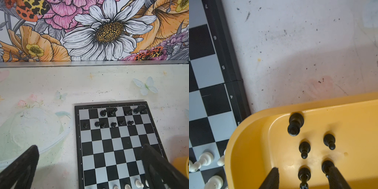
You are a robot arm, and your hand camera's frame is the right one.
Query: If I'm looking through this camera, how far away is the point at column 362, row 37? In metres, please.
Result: 0.145 metres
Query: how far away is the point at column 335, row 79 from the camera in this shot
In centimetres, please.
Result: 15.4 centimetres
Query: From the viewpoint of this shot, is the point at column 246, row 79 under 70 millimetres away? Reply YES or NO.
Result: NO
